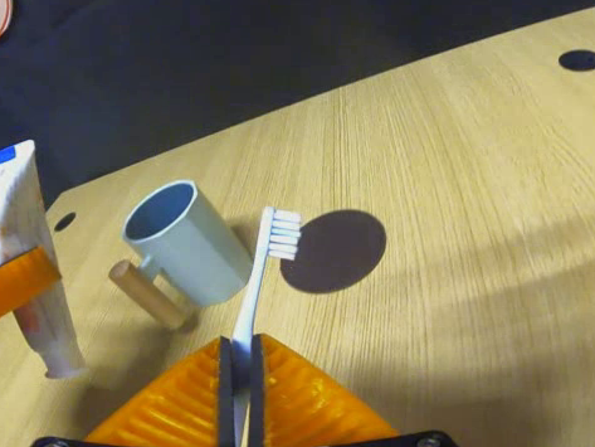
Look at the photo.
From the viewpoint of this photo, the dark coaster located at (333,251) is 13.0 inches away.
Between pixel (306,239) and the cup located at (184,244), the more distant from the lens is pixel (306,239).
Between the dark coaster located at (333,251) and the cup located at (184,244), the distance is 4.7 inches.
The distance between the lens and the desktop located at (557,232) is 9.5 inches.
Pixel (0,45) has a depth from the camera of 18.7 inches.
